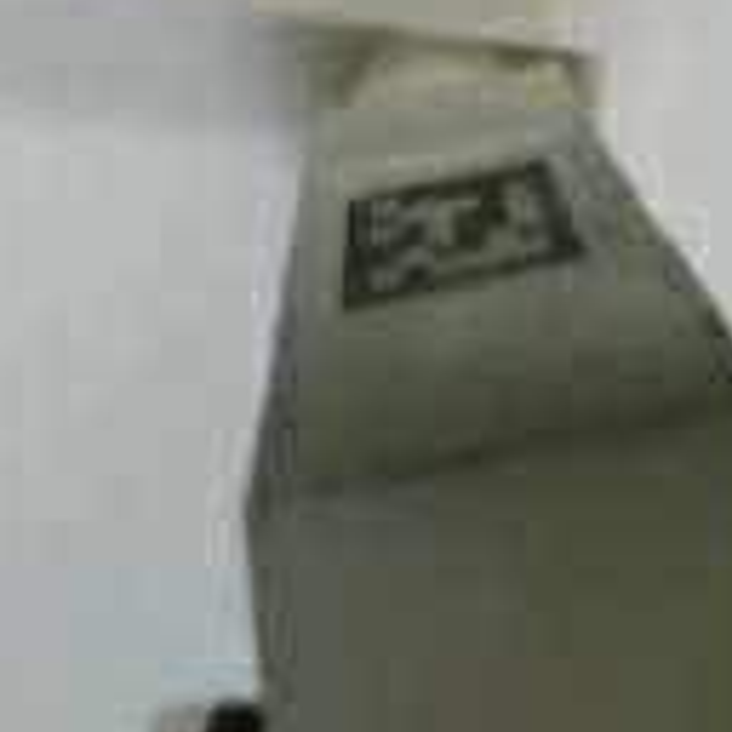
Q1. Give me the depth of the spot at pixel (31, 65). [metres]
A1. 0.137

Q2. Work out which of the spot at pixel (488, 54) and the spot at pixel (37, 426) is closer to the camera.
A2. spot at pixel (488, 54)

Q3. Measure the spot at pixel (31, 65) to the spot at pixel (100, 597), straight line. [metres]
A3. 0.050

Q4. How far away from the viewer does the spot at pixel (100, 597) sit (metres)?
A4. 0.155

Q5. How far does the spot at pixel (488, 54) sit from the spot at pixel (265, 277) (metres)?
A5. 0.047

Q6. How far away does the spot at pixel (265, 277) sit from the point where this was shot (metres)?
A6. 0.142

